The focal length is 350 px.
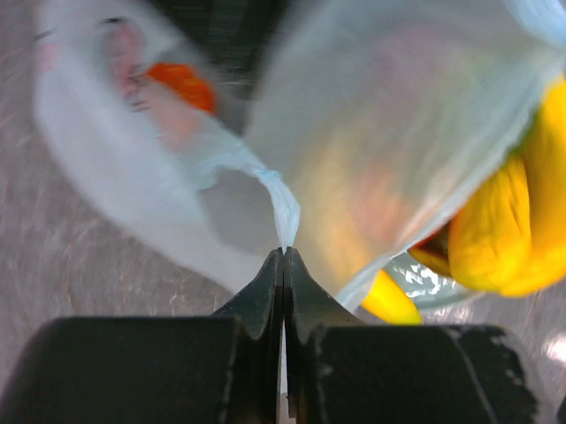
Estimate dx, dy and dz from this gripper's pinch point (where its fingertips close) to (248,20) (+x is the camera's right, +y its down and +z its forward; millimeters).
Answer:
(-15, -100, -4)

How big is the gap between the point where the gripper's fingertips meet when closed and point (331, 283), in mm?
107

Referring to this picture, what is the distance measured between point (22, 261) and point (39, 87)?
177 millimetres

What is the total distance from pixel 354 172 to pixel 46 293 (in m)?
0.34

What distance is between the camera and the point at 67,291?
35.5cm

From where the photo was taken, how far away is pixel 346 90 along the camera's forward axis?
0.26 meters

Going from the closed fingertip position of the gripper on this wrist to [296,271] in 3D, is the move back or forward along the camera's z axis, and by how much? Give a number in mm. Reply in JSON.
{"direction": "back", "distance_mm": 37}

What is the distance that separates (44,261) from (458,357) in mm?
420

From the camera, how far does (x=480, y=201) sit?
0.24 metres

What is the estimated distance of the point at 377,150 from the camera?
0.24m

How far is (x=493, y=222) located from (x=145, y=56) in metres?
0.31

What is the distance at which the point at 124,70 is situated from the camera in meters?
0.30

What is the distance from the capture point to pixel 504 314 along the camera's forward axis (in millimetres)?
313

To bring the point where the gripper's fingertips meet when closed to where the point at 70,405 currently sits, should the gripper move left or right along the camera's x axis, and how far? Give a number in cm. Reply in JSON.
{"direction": "left", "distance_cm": 1.6}

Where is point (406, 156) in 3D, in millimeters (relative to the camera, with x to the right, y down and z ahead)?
(80, -38, 235)

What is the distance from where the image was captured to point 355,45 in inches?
10.03

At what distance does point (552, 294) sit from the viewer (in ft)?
1.00

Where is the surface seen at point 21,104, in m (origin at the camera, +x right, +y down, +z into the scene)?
(-0.260, -0.106, 0.334)

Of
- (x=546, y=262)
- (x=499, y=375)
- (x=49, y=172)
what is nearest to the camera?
(x=499, y=375)

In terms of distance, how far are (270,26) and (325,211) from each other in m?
0.14

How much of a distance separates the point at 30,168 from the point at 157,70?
16.8 cm

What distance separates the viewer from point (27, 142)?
339 millimetres

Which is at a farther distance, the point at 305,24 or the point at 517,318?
the point at 517,318

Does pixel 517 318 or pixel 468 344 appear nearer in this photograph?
pixel 468 344

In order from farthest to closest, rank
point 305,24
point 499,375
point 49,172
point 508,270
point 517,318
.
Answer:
point 49,172
point 517,318
point 305,24
point 508,270
point 499,375

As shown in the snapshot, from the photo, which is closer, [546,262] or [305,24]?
[546,262]

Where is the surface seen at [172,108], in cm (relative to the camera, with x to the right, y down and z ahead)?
(-10.3, -9.4, 30.8)
